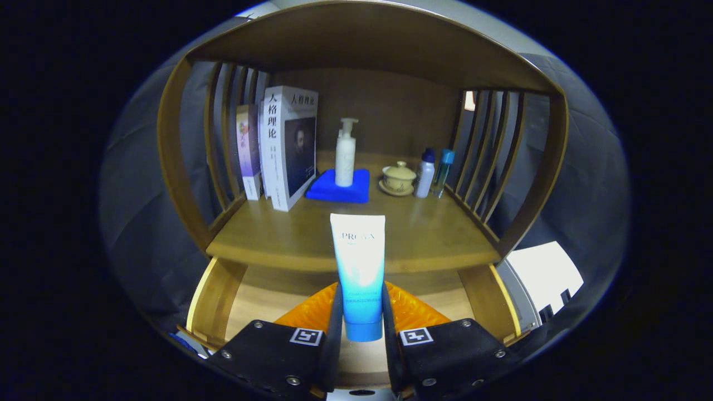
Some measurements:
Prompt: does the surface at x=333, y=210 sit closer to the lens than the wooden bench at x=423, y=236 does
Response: No.

